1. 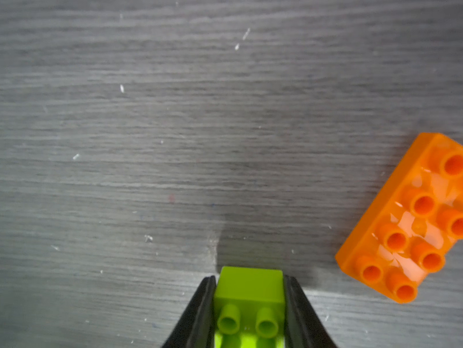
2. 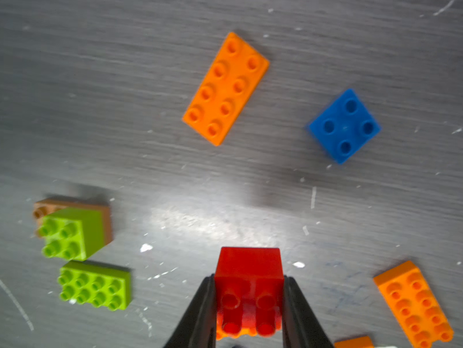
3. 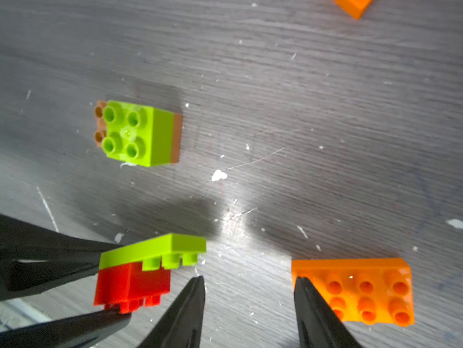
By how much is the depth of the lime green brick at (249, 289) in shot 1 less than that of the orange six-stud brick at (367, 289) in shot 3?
23 millimeters.
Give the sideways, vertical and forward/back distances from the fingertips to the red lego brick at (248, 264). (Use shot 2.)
4 millimeters to the left / 11 millimeters up / 3 millimeters forward.
